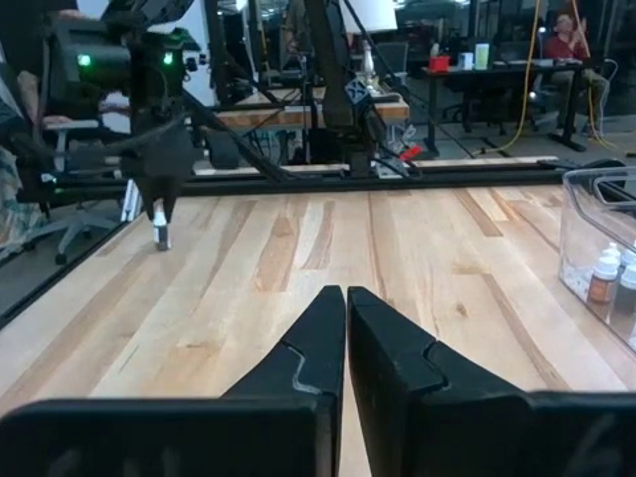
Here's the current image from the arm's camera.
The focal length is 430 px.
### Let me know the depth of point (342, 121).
Roughly 0.685 m.

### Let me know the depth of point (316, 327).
Roughly 0.083 m.

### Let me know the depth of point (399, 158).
Roughly 0.764 m.

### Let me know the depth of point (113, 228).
Roughly 0.650 m.

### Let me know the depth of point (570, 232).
Roughly 0.432 m.

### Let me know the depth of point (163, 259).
Roughly 0.550 m.

